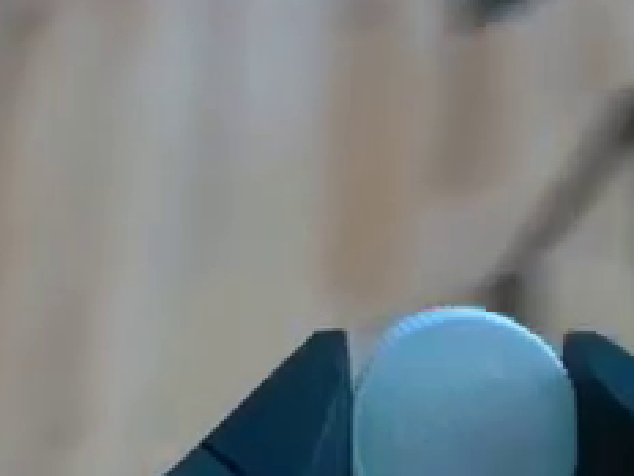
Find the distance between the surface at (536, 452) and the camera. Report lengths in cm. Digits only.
9.6
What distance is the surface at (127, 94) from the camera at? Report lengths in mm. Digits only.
426
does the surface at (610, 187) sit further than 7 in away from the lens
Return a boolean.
true
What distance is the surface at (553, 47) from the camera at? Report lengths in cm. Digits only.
46.0
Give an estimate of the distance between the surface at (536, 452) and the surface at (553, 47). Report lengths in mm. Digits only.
398
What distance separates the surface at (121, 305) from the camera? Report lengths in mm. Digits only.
388
